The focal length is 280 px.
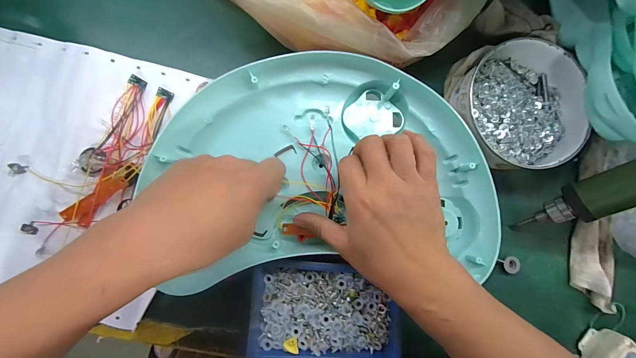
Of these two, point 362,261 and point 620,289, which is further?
point 620,289

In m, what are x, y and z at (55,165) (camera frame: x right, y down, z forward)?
(-0.280, -0.014, 0.302)

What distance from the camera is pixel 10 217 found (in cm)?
29.3

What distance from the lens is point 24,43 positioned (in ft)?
1.017

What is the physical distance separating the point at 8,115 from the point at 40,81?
5.0 centimetres

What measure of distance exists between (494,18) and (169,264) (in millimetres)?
407

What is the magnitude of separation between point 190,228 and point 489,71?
1.125 feet

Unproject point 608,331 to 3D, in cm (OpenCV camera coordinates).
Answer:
(33.3, 17.5, 32.3)

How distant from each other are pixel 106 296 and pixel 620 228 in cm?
49.8

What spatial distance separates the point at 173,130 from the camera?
10.22 inches

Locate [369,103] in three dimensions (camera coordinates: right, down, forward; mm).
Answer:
(56, -83, 308)

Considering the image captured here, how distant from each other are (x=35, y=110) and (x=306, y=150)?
0.301 meters

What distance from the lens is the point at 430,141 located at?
30.7 centimetres

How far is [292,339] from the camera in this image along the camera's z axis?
26.4 cm

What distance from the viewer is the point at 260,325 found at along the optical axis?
268mm

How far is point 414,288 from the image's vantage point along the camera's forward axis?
20.5 cm

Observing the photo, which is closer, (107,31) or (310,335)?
(310,335)

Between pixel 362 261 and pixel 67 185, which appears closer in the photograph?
pixel 362 261

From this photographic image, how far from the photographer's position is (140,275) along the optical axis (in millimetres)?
161

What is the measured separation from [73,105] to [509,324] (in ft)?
1.529

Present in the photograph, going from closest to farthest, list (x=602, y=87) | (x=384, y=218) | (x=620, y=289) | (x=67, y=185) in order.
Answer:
(x=384, y=218) → (x=602, y=87) → (x=67, y=185) → (x=620, y=289)

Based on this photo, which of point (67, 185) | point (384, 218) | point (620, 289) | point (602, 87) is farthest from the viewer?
point (620, 289)

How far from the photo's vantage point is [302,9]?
10.07 inches
